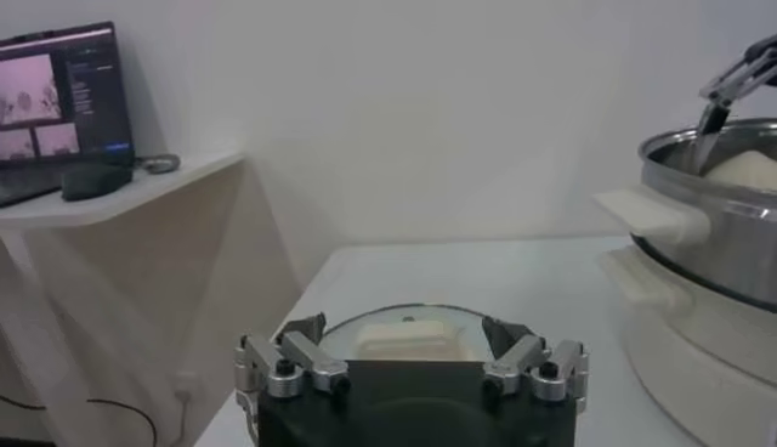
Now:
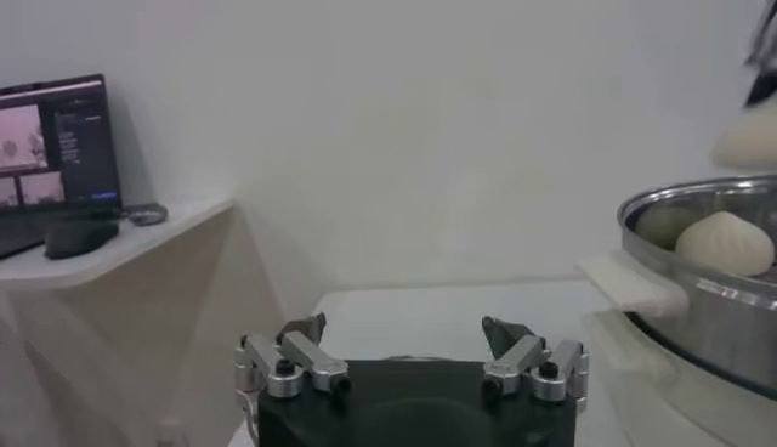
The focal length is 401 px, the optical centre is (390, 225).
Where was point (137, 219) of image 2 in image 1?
[150, 166]
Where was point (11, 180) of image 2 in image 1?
[27, 131]
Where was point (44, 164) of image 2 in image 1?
[58, 115]
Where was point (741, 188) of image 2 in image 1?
[771, 130]
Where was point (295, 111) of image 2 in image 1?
[307, 60]
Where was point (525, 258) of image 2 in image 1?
[538, 214]
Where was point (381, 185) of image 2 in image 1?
[394, 138]
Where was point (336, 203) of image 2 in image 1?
[348, 156]
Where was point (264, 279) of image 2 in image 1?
[275, 234]
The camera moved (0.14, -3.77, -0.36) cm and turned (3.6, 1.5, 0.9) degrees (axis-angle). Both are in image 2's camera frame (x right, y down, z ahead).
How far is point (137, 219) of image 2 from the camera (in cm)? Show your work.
Match in image 1: (150, 166)
Lens distortion: small
With the camera's turn undone = (150, 166) rotated by (-3.6, -1.5, -0.9) degrees = (137, 195)
Parallax in y = 195 - 219 = -24 px
Pixels from centre = 195 - 225 = -30 px
Depth = (focal length · move down - pixels from centre · move ahead) / parallax = (401 · (-3.77) - (-30) · (-0.36)) / (-24) = (-1511.77 - 10.8) / (-24) = -1522.57 / (-24) = 63.4 cm
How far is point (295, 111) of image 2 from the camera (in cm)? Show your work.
Match in image 1: (307, 60)
Lens distortion: small
With the camera's turn undone = (307, 60) rotated by (-3.6, -1.5, -0.9) degrees = (296, 89)
Parallax in y = 89 - 111 = -22 px
Pixels from centre = 89 - 225 = -136 px
Depth = (focal length · move down - pixels from centre · move ahead) / parallax = (401 · (-3.77) - (-136) · (-0.36)) / (-22) = (-1511.77 - 48.96) / (-22) = -1560.73 / (-22) = 70.9 cm
